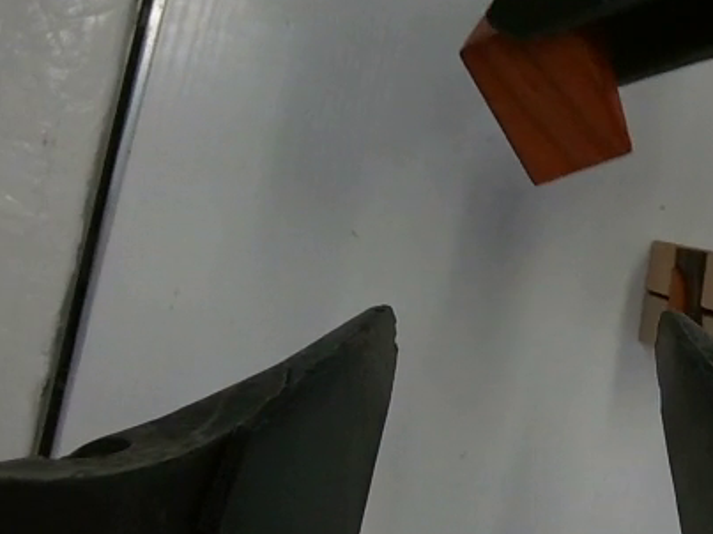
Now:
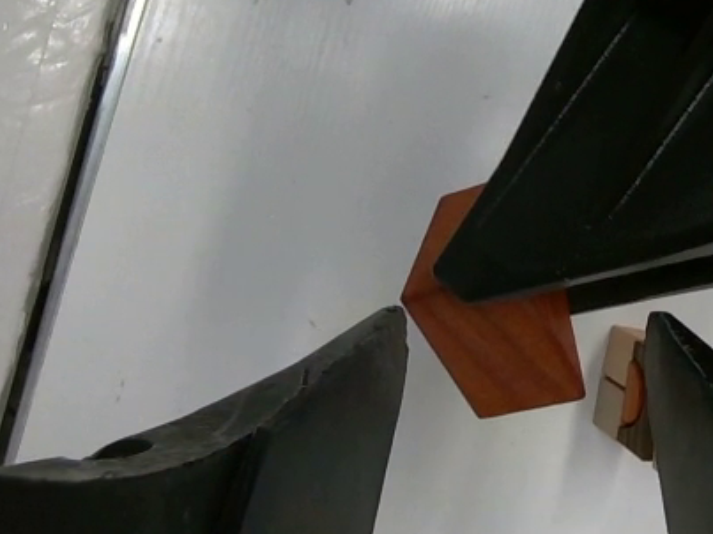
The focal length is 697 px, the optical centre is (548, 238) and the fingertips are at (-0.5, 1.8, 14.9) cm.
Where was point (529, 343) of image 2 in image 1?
[576, 91]
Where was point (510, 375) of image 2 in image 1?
[561, 131]
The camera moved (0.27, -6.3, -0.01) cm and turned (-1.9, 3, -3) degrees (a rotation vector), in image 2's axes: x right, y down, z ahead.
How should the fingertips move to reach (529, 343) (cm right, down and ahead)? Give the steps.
In image 1: (576, 91)
Lens distortion: small
Without the rotation = (576, 91) rotated by (1.9, -3, 3) degrees = (548, 68)
Shift in y = 68 - 343 = -275 px
Pixels from centre = 68 - 238 = -170 px
Depth = (focal length * move down - pixels from centre * move ahead) / shift = (697 * (-6.3) - (-170) * (-0.01)) / (-275) = (-4391.1 - 1.7) / (-275) = -4392.8 / (-275) = 16.0 cm
Right of the camera = (x - centre x) * depth / focal length = (529 - 548) * 16.0 / 697 = -0.4 cm
Down from the camera = (y - centre y) * depth / focal length = (343 - 238) * 16.0 / 697 = 2.4 cm
Offset = (right, down, depth) - fingertips = (-0.4, 2.4, 16.0) - (-0.5, 1.8, 14.9) = (0.1, 0.6, 1.1) cm
Between the fingers? maybe
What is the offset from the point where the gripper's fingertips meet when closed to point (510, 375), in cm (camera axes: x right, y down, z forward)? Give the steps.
In image 1: (561, 131)
Lens distortion: small
Without the rotation = (561, 131) rotated by (1.9, -3, 3) degrees = (531, 107)
Shift in y = 107 - 375 = -268 px
Pixels from centre = 107 - 238 = -131 px
Depth = (focal length * move down - pixels from centre * move ahead) / shift = (697 * (-6.3) - (-131) * (-0.01)) / (-268) = (-4391.1 - 1.31) / (-268) = -4392.41 / (-268) = 16.4 cm
Right of the camera = (x - centre x) * depth / focal length = (510 - 548) * 16.4 / 697 = -0.9 cm
Down from the camera = (y - centre y) * depth / focal length = (375 - 238) * 16.4 / 697 = 3.2 cm
Offset = (right, down, depth) - fingertips = (-0.9, 3.2, 16.4) - (-0.5, 1.8, 14.9) = (-0.4, 1.4, 1.5) cm
Between the fingers? no
